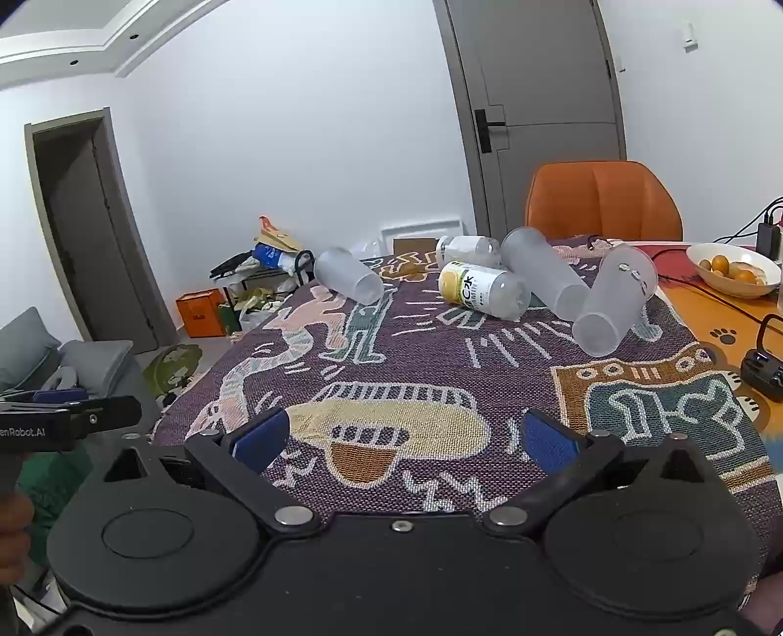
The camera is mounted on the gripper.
[INFO] sensor-to-labelled bottle at column 495, row 292 distance: 17.5 inches
[INFO] true width of the labelled bottle at column 495, row 292: 2.3 inches
[INFO] estimated depth of the fruit bowl at column 700, row 252: 19.0 inches
